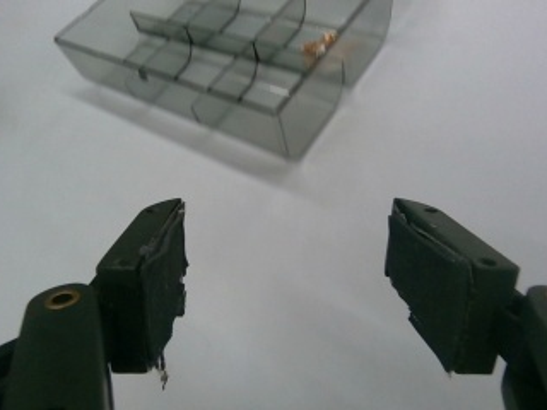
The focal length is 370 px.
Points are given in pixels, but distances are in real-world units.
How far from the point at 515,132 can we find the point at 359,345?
131 mm

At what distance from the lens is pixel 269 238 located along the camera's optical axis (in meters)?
0.184

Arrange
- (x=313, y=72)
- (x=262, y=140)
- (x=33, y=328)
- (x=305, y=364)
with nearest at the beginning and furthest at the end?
(x=33, y=328)
(x=305, y=364)
(x=313, y=72)
(x=262, y=140)

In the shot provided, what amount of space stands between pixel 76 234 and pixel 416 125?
0.654 feet

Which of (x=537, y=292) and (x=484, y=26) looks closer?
(x=537, y=292)

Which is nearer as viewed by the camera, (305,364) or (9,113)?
(305,364)

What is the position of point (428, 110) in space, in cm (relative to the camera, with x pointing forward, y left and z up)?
(20.5, -8.4, 5.2)

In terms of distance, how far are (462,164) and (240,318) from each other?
129 millimetres

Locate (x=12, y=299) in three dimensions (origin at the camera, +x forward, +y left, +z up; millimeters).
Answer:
(195, 142, -52)

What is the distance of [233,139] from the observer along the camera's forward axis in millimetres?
223

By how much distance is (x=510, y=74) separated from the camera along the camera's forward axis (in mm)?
208

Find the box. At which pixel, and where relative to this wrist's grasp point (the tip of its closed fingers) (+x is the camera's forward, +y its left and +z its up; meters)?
(236,77), offset (0.134, 0.028, 0.092)

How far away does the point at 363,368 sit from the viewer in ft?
0.482

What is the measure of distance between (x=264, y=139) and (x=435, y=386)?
133mm

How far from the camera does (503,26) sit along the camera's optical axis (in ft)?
0.748

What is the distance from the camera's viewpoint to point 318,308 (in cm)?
16.2

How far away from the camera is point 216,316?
16.8cm

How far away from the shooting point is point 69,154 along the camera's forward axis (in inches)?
9.64
